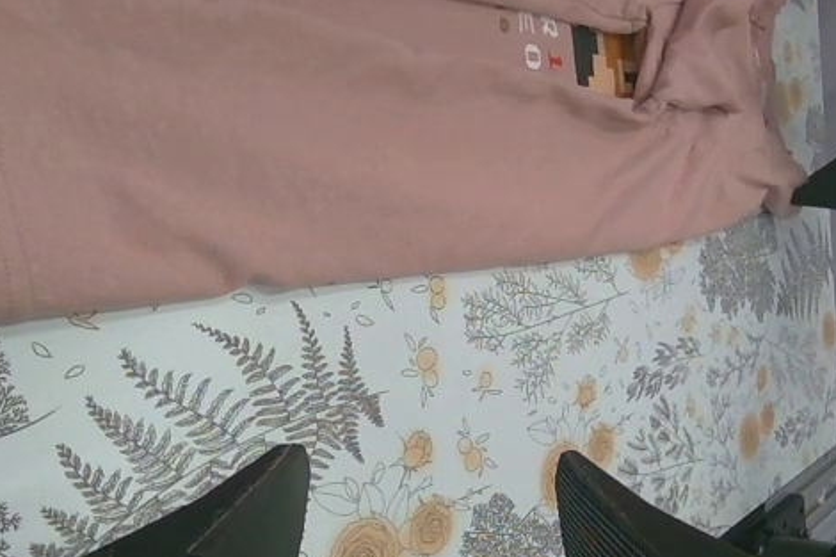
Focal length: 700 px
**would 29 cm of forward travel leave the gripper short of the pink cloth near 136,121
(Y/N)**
N

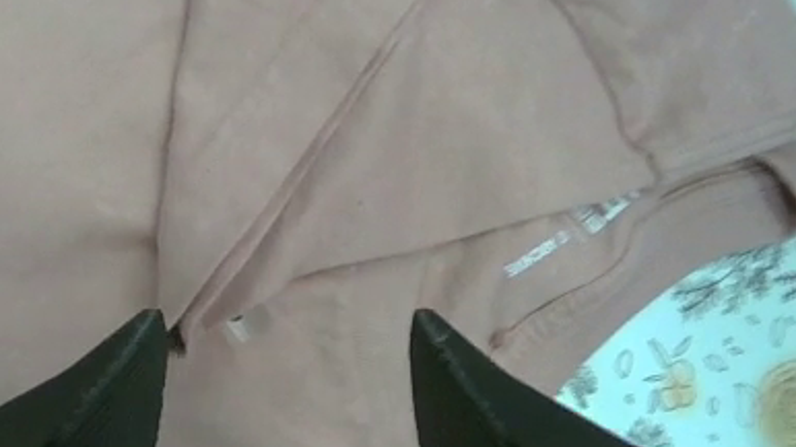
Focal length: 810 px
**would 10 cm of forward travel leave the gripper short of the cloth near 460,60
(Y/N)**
Y

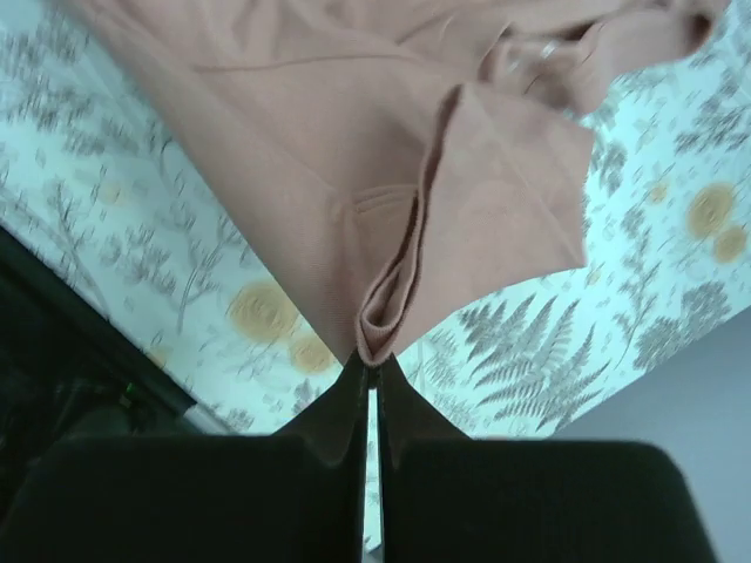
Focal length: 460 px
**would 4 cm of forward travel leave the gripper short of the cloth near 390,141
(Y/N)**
Y

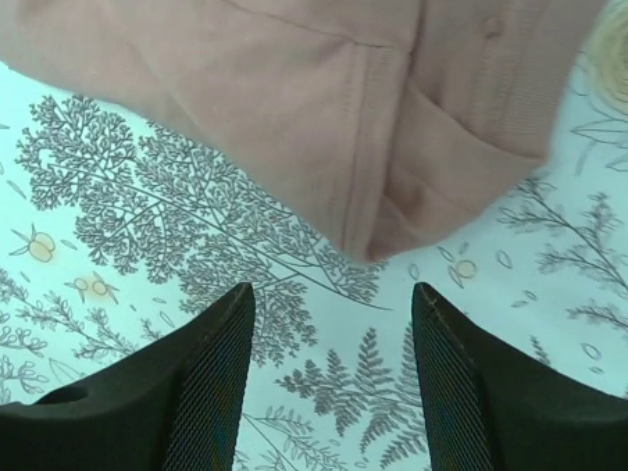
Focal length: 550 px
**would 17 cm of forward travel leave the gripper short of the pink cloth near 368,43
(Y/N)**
N

